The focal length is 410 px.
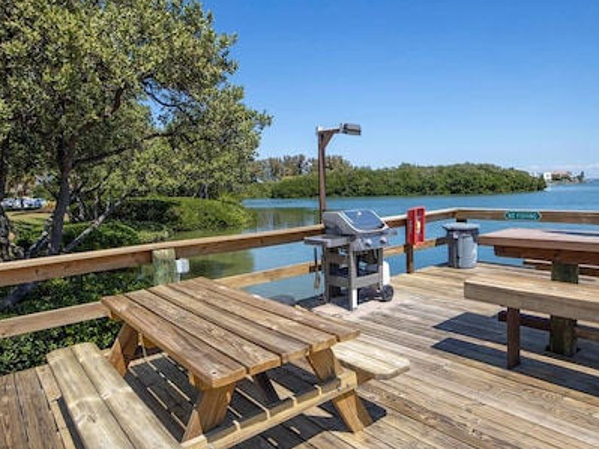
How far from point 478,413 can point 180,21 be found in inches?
253

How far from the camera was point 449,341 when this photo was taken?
3212mm

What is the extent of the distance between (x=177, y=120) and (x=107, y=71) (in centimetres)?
188

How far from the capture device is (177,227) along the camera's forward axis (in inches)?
693

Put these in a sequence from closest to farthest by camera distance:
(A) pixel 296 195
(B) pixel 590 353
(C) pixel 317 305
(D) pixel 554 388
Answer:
(D) pixel 554 388 → (B) pixel 590 353 → (C) pixel 317 305 → (A) pixel 296 195

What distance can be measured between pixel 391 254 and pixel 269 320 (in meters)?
4.01

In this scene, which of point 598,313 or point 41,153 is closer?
point 598,313

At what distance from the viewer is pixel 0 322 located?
286 centimetres

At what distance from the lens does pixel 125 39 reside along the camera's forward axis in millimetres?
5399

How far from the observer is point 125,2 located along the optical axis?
648 centimetres

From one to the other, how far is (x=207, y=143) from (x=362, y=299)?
170 inches

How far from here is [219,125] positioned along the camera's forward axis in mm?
7156

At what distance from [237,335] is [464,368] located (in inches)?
68.1

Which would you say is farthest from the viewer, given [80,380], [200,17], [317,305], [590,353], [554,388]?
[200,17]

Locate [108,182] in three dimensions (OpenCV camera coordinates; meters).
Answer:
(-4.50, -0.98, 10.47)

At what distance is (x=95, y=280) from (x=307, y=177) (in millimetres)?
24143

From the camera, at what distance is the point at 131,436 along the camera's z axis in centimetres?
144

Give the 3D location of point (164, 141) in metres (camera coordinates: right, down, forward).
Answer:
(-2.58, -1.59, 8.45)

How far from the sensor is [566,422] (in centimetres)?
200

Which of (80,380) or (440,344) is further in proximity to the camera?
(440,344)

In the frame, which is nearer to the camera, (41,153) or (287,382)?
(287,382)

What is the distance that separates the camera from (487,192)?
608 inches

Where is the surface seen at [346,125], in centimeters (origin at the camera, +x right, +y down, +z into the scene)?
(52, -106, 446)
